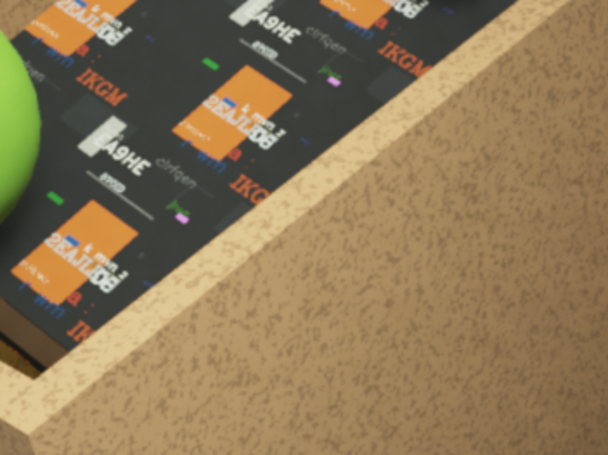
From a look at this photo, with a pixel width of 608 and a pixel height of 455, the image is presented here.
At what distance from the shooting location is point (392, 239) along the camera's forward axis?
1.498ft

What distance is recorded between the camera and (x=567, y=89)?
49.2 cm

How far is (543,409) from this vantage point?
0.537 metres

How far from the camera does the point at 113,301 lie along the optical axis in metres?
0.522
